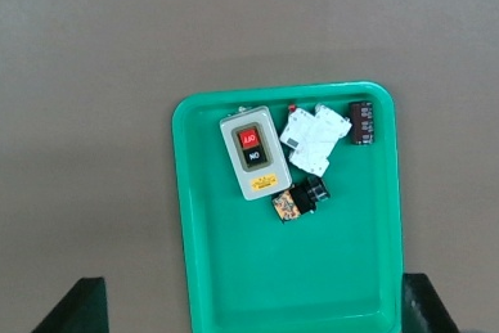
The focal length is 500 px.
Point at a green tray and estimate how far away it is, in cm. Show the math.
Pixel: (311, 283)
Edge pixels: (183, 228), (398, 211)
Apparent size = sqrt((398 - 183)**2 + (228 - 211)**2) = 216 px
Physical size ~ 26.4 cm
Distance from the camera = focal length * physical size / apparent size = 500 * 26.4 / 216 = 61.1 cm
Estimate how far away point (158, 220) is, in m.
0.622
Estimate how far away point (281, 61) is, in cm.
61.0
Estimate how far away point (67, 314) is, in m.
0.126
